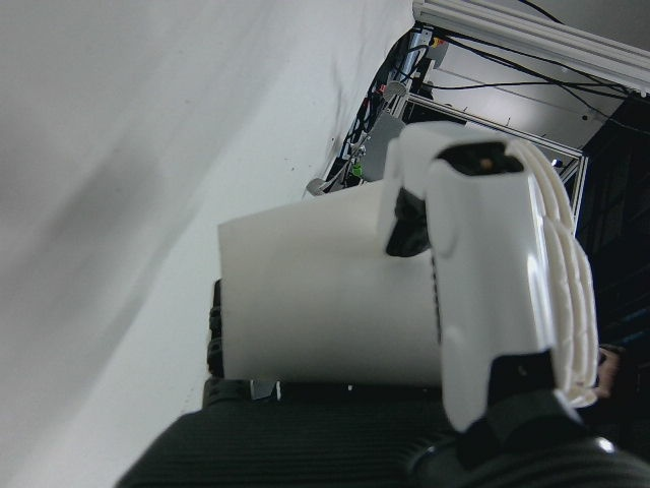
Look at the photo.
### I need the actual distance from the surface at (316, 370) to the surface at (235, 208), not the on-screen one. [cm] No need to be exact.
Approximately 22 centimetres

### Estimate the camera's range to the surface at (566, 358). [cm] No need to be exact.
Approximately 9 centimetres

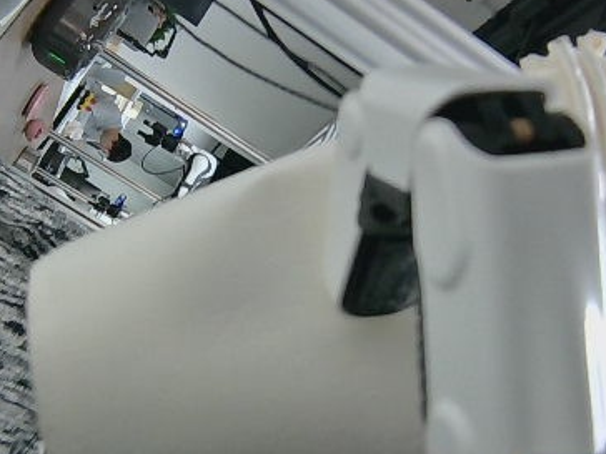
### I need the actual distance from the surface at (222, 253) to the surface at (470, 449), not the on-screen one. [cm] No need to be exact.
Approximately 6 centimetres

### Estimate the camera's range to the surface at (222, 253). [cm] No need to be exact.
Approximately 14 centimetres

